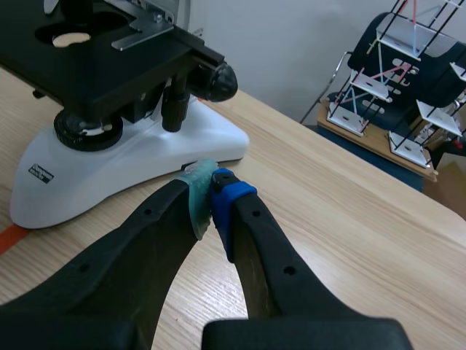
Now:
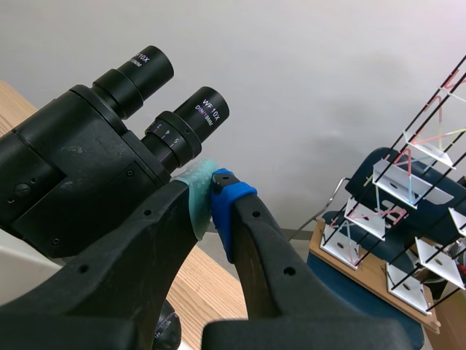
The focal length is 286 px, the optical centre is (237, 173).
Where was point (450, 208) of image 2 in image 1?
[451, 63]
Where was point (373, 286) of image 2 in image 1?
[378, 148]
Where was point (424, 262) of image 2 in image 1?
[426, 116]
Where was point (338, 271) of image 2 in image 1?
[345, 139]
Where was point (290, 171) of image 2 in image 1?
[291, 58]
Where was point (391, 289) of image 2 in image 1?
[394, 150]
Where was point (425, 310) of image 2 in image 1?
[425, 164]
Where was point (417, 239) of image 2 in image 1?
[418, 101]
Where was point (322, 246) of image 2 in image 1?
[329, 118]
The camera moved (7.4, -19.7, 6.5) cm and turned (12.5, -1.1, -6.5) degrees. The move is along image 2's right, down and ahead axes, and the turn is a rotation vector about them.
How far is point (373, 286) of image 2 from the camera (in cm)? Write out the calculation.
Match in image 1: (378, 148)
Lens distortion: small
Without the rotation = (378, 148) rotated by (-12.5, 1.1, 6.5) degrees = (385, 227)
Parallax in y = 227 − 286 = -59 px
Pixels from centre = 227 − 173 = 54 px
Depth = (focal length × move down − pixels from centre × move ahead) ÷ parallax = (286 × (-19.7) − 54 × 6.5) ÷ (-59) = (-5634.2 − 351) ÷ (-59) = -5985.2 ÷ (-59) = 101.4 cm
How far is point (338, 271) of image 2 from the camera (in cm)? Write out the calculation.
Match in image 1: (345, 139)
Lens distortion: small
Without the rotation = (345, 139) rotated by (-12.5, 1.1, 6.5) degrees = (351, 214)
Parallax in y = 214 − 271 = -57 px
Pixels from centre = 214 − 173 = 41 px
Depth = (focal length × move down − pixels from centre × move ahead) ÷ parallax = (286 × (-19.7) − 41 × 6.5) ÷ (-57) = (-5634.2 − 266.5) ÷ (-57) = -5900.7 ÷ (-57) = 103.5 cm
